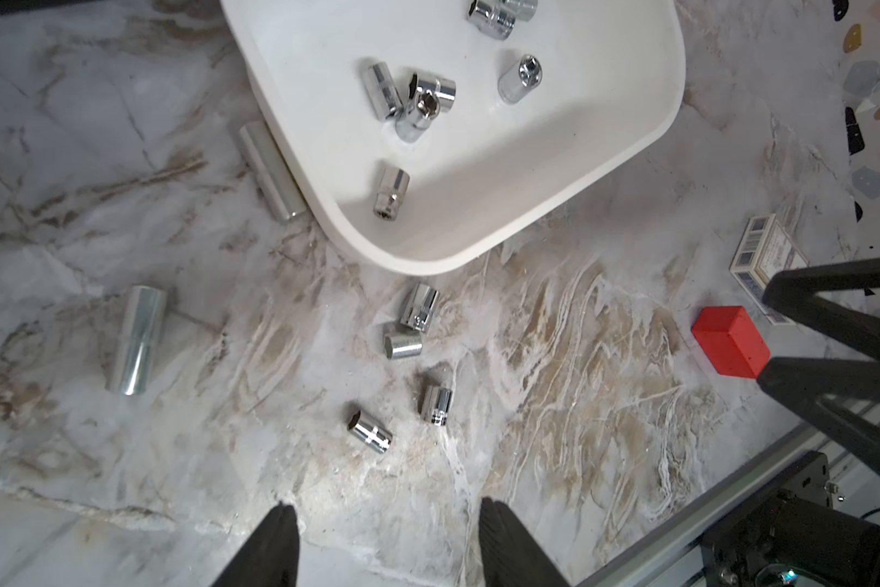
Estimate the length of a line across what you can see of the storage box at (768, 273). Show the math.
True span ≈ 6.6 cm
Endpoints: (745, 290), (799, 251)
Apparent span = √((799 − 745)² + (290 − 251)²) = 67 px
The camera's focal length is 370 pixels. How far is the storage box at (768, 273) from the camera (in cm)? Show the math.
Distance from the camera = focal length × true span / apparent span = 370 × 6.6 / 67 = 36.4 cm
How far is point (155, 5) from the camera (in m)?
0.182
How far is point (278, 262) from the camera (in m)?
0.204
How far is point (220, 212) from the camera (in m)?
0.194
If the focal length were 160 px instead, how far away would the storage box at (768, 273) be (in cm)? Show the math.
Distance from the camera = focal length × true span / apparent span = 160 × 6.6 / 67 = 15.8 cm
